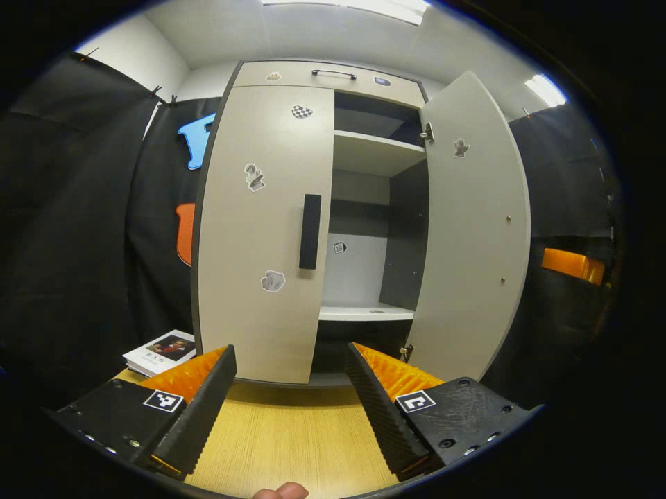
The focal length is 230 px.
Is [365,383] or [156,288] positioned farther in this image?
[156,288]

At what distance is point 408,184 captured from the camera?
58.4cm

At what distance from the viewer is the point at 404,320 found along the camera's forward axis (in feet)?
1.818

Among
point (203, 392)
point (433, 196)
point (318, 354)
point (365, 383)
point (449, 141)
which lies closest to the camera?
point (203, 392)

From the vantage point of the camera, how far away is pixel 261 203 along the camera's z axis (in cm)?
38.6

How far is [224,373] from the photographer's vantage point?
0.105m

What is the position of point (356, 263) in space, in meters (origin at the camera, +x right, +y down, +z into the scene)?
(0.078, 0.053, 0.735)

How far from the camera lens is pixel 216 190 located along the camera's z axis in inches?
14.36

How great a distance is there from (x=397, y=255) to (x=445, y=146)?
38.4 cm

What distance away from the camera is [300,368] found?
44.0 centimetres

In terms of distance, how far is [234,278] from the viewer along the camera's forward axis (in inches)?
15.34

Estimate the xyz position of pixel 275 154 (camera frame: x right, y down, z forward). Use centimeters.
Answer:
(-10.5, -21.0, 38.1)

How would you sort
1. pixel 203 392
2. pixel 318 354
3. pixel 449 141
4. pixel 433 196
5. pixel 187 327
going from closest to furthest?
pixel 203 392
pixel 449 141
pixel 433 196
pixel 318 354
pixel 187 327

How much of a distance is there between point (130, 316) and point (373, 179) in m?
1.169

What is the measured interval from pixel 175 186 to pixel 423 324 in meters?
1.010

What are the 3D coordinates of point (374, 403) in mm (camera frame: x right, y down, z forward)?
(25, 85, 83)

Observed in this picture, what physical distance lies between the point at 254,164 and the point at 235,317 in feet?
1.146

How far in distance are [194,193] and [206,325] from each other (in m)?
0.629

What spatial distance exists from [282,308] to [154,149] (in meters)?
0.962

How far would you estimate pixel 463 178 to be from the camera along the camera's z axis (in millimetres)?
340

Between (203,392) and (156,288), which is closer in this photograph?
(203,392)

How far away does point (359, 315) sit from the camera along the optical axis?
0.480 m

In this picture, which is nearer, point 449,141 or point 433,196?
point 449,141
